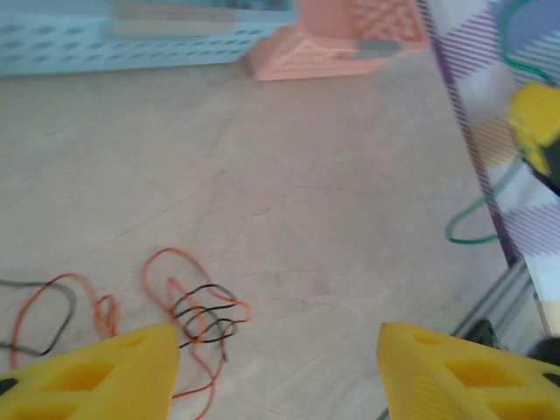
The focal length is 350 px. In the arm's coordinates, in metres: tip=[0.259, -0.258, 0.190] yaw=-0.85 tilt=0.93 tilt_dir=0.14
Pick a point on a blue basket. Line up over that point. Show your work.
Blue basket: at (53, 35)
Where the gripper would land: (121, 323)
Gap right in the image ≈ -0.067 m
Gap up in the image ≈ 0.153 m
Image right, in the arm's axes = (cos(yaw), sin(yaw)) = (cos(-0.85), sin(-0.85)) = (0.660, -0.751)
Image up, in the arm's axes = (-sin(yaw), cos(yaw)) = (0.751, 0.660)
Move = gap right × image right + gap up × image up = -0.067 × (0.660, -0.751) + 0.153 × (0.751, 0.660) = (0.071, 0.151) m
Target = tip + move = (0.259, -0.258) + (0.071, 0.151) = (0.330, -0.107) m
Distance to move = √(0.071² + 0.151²) = 0.167 m
Lined up before the move (within 0.02 m)? 0.167 ≥ 0.02, so no
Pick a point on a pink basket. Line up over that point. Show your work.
Pink basket: at (329, 43)
Where the gripper would land: (121, 323)
Gap right in the image ≈ 0.115 m
Gap up in the image ≈ 0.219 m
Image right, in the arm's axes = (cos(yaw), sin(yaw)) = (cos(-0.85), sin(-0.85)) = (0.660, -0.751)
Image up, in the arm's axes = (-sin(yaw), cos(yaw)) = (0.751, 0.660)
Move = gap right × image right + gap up × image up = 0.115 × (0.660, -0.751) + 0.219 × (0.751, 0.660) = (0.240, 0.058) m
Target = tip + move = (0.259, -0.258) + (0.240, 0.058) = (0.499, -0.200) m
Distance to move = √(0.240² + 0.058²) = 0.247 m
Lined up before the move (within 0.02 m)? 0.247 ≥ 0.02, so no
